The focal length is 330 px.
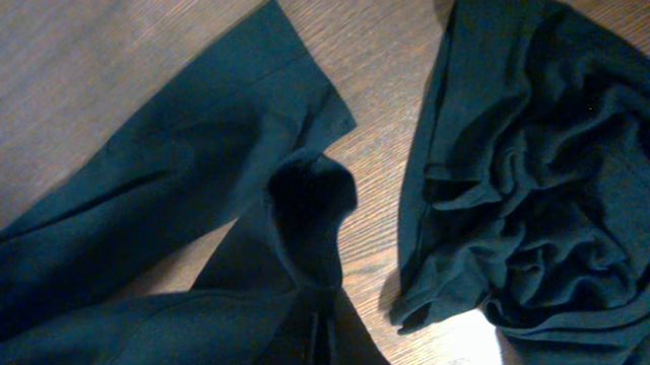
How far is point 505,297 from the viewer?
247 millimetres

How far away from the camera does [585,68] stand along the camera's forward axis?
0.220 metres

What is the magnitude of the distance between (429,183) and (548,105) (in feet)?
0.320

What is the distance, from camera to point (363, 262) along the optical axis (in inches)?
10.91

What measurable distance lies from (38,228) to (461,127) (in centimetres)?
39.3

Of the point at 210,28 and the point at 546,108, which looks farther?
the point at 210,28

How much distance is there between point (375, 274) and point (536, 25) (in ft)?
0.735

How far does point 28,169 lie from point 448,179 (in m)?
0.380

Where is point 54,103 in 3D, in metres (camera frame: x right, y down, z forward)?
(-0.248, -0.072, 0.302)

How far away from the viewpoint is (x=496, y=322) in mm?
243

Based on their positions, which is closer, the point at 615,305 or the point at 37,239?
the point at 615,305

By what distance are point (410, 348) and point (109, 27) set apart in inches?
15.13

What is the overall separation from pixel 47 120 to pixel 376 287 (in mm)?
337

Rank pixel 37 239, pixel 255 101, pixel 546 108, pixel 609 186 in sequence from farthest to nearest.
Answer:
1. pixel 37 239
2. pixel 255 101
3. pixel 546 108
4. pixel 609 186

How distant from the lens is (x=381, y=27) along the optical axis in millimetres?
264

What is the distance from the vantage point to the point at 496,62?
0.810ft

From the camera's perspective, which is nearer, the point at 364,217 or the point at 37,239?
the point at 364,217

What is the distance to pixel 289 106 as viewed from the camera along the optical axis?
10.89 inches

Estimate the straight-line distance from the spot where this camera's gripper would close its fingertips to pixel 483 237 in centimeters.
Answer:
17.2

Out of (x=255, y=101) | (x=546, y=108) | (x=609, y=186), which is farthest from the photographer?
(x=255, y=101)

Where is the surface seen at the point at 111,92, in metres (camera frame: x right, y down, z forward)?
(-0.190, -0.080, 0.295)

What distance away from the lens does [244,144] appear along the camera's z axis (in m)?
0.283

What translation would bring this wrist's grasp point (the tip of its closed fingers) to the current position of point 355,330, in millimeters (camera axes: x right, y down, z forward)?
(7, -5, -29)

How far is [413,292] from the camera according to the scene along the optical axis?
257 millimetres

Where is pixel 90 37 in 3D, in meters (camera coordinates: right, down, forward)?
(-0.208, -0.130, 0.293)

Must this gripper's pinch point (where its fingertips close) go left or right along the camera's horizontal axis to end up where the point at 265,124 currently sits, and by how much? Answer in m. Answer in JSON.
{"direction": "left", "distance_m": 0.048}

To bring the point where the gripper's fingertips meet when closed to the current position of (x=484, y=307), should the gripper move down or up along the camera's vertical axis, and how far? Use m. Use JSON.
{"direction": "down", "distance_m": 0.061}
